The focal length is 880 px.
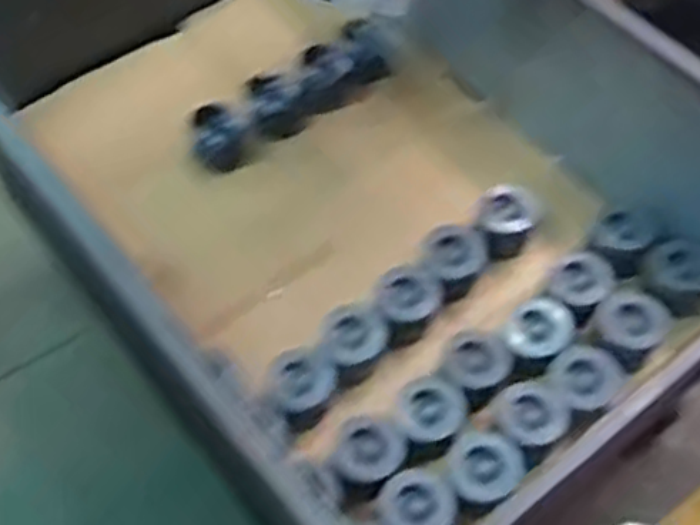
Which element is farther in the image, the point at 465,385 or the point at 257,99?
the point at 257,99

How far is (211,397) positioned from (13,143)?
44.2cm

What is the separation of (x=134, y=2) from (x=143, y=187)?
0.306 m

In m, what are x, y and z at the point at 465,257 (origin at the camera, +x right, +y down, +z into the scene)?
(0.165, -0.007, 1.270)

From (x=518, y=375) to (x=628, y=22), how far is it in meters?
0.501

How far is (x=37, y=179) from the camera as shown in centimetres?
104.7

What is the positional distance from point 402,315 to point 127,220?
0.440 meters

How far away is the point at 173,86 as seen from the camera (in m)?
1.441

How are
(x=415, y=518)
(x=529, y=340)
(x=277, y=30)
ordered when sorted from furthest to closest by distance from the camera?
(x=277, y=30) → (x=529, y=340) → (x=415, y=518)

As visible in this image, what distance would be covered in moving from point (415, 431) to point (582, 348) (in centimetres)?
26.1

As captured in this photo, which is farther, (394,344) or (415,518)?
(394,344)

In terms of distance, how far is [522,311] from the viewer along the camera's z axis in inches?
47.32

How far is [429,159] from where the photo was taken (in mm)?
1514

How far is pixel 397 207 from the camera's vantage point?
149.5cm

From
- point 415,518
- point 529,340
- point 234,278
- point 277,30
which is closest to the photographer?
point 415,518

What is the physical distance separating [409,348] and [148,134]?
0.532 meters

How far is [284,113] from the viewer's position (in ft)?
4.804

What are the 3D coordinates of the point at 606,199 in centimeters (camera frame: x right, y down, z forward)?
(40.1, -9.9, 139.6)

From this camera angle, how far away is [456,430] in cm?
113.2

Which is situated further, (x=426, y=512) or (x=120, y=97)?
(x=120, y=97)

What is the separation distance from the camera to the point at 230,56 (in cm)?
150.7

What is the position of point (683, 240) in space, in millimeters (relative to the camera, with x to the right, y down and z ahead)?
(489, -32, 1312)

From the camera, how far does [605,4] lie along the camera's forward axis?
1.223 m
